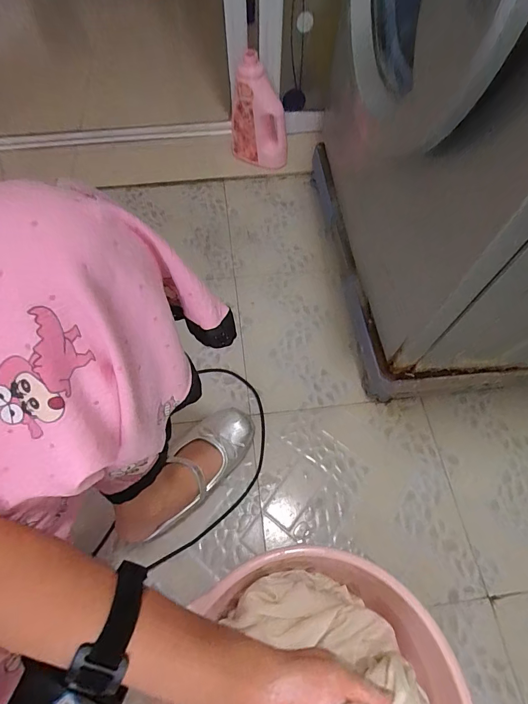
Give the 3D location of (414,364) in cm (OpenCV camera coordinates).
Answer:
(22.7, 1.8, 57.7)

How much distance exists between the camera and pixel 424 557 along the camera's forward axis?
1.813 feet

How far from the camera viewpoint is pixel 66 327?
0.748 ft

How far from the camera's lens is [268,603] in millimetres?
430

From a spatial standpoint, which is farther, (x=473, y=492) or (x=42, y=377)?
(x=473, y=492)

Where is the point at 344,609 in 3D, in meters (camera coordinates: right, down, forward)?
(0.091, 0.294, 0.438)

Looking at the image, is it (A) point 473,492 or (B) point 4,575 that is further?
(A) point 473,492

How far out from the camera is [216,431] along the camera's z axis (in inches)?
23.14

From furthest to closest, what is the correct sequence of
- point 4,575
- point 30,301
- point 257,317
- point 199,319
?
point 257,317, point 199,319, point 4,575, point 30,301

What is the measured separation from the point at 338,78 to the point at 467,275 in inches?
24.31

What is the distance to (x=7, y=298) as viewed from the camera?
0.676ft

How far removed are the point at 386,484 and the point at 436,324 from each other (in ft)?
0.91

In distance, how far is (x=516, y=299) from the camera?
1.373 ft

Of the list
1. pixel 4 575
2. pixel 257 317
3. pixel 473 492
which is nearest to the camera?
pixel 4 575

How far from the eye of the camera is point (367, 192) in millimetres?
713

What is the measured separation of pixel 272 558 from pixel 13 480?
11.81 inches

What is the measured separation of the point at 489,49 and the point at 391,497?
54.5cm

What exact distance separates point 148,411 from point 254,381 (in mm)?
363

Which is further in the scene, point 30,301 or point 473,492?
point 473,492

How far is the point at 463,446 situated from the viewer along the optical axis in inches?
24.78

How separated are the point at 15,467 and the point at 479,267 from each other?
0.42 meters

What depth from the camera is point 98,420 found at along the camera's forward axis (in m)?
0.27

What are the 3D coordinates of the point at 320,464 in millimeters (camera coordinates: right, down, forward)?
(91, 182, 620)
